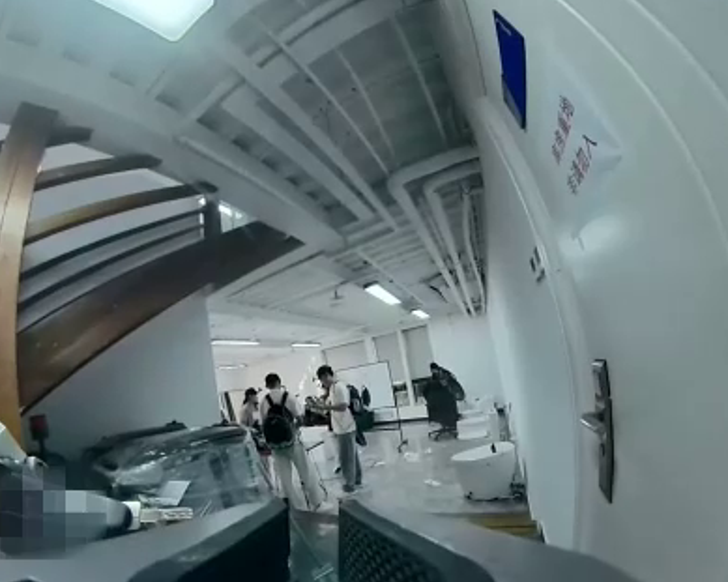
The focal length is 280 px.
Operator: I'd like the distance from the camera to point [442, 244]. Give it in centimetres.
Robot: 279.8 centimetres
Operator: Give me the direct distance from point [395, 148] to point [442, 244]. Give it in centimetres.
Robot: 114.1 centimetres
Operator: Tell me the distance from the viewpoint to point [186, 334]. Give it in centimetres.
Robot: 241.4 centimetres
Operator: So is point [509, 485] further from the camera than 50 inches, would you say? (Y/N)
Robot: Y
